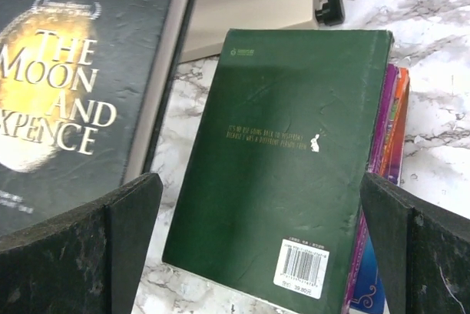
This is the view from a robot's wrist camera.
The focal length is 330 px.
so is the floral book @ (367, 302) left of the tool tip or what
nope

Tell me whether the dark-spined book @ (57, 111) sits left of the fingers.
yep

Estimate the distance from the fingertips to the dark green book @ (263, 236). Round it.
11 centimetres

